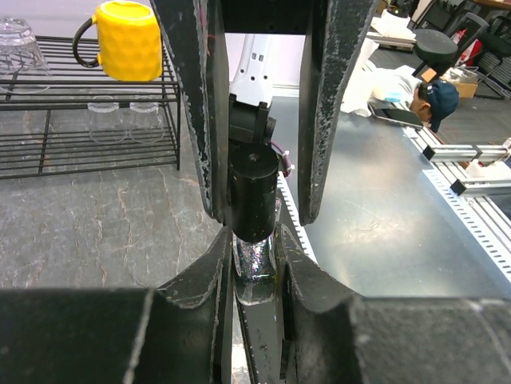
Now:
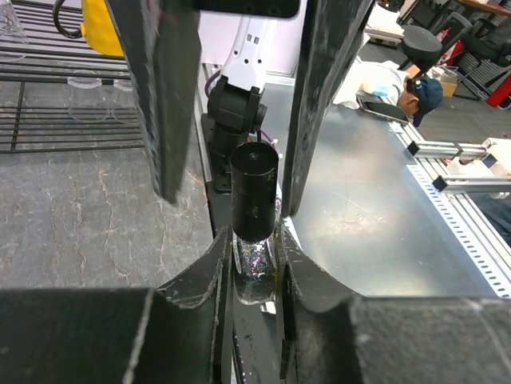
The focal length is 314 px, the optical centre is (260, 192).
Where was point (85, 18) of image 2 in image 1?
[101, 48]
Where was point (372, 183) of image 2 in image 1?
[386, 190]
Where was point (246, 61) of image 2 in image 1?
[252, 78]
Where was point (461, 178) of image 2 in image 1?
[480, 180]
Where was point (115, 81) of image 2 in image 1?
[131, 104]
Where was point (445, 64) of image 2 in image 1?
[464, 65]
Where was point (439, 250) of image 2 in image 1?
[460, 255]
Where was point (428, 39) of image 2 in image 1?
[442, 42]
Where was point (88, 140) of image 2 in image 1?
[108, 160]
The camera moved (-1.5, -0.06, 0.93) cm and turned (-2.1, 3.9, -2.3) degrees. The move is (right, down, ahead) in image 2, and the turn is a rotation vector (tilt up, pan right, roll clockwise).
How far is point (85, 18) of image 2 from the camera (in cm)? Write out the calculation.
Same point in image 1: (101, 48)
Lens distortion: small
Corrected for the turn = (101, 48) rotated by (2.1, -3.9, 2.3) degrees = (76, 21)
Parallax in x = 76 - 85 = -9 px, too small to triangulate
Depth ≈ 40.5 cm
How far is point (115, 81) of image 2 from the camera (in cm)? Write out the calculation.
Same point in image 1: (131, 104)
Lens distortion: small
Corrected for the turn = (131, 104) rotated by (2.1, -3.9, 2.3) degrees = (108, 83)
Parallax in x = 108 - 115 = -7 px, too small to triangulate
Depth ≈ 50.7 cm
